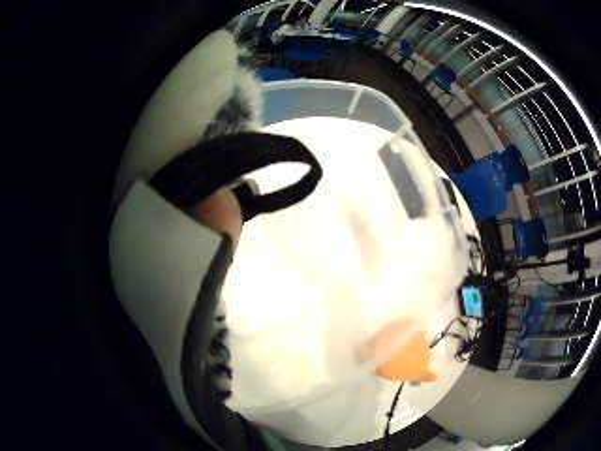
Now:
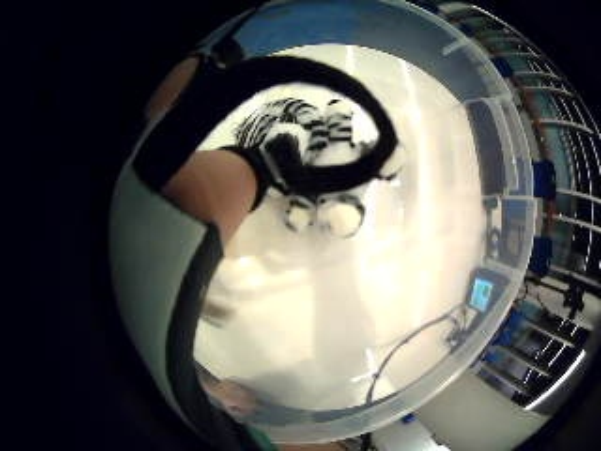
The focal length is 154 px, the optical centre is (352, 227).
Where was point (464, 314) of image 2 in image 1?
[465, 325]
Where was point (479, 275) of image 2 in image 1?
[464, 285]
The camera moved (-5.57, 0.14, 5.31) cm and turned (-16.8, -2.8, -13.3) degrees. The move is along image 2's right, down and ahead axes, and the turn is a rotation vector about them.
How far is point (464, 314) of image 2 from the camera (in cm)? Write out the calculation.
Same point in image 1: (465, 325)
Lens distortion: too large to triangulate
Depth by eye: about 37.6 cm
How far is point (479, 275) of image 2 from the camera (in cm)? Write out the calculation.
Same point in image 1: (464, 285)
Lens distortion: too large to triangulate
Depth by eye: about 33.9 cm
